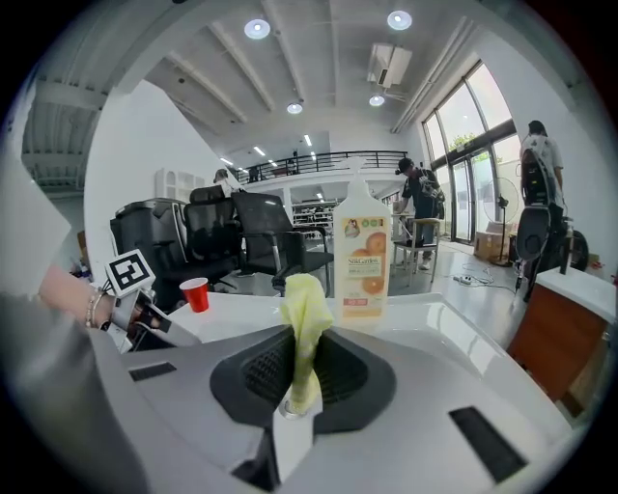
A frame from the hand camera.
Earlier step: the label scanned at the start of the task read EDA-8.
Camera distance of the spot at pixel 289,127? -> 487 centimeters or so.
Would the cloth @ 304,329 be farther from the viewpoint than the spot at pixel 246,150? (Y/N) -> N
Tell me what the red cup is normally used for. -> It is normally used for holding drinks.
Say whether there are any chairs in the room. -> Yes, there are.
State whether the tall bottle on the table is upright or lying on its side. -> Upright.
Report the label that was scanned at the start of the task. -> The scanned label read EDA-8.
